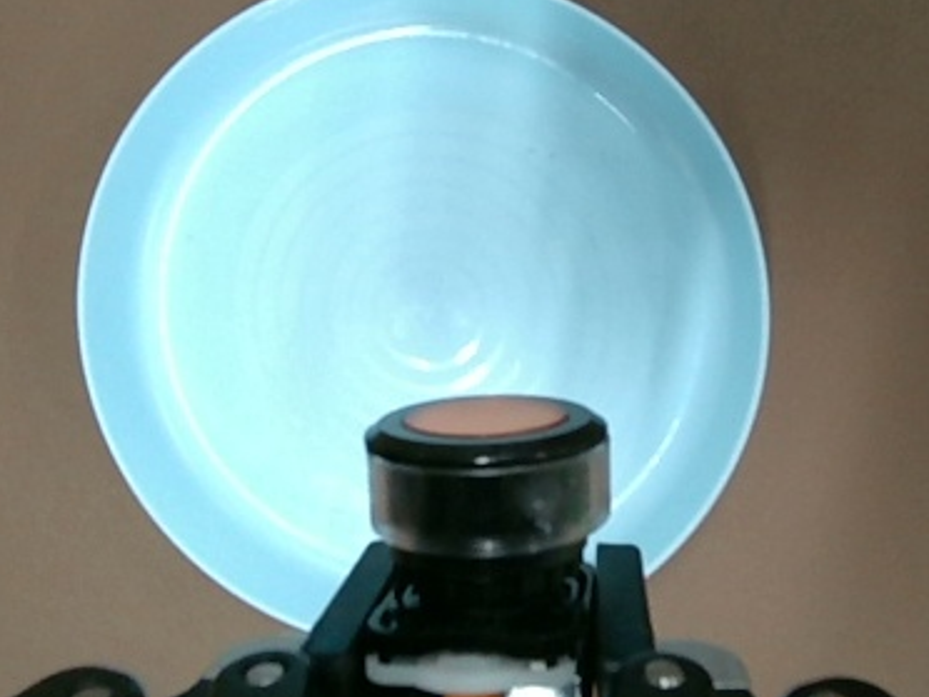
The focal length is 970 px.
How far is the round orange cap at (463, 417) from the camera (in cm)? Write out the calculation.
True span: about 2.4 cm
Edge pixels: (405, 417), (568, 417)
Apparent span = 568 - 405 = 163 px
Depth = focal length * true span / apparent span = 970 * 2.4 / 163 = 14.3 cm
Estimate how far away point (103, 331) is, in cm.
26.4
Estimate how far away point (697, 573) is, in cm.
28.2
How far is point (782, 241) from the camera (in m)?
0.272
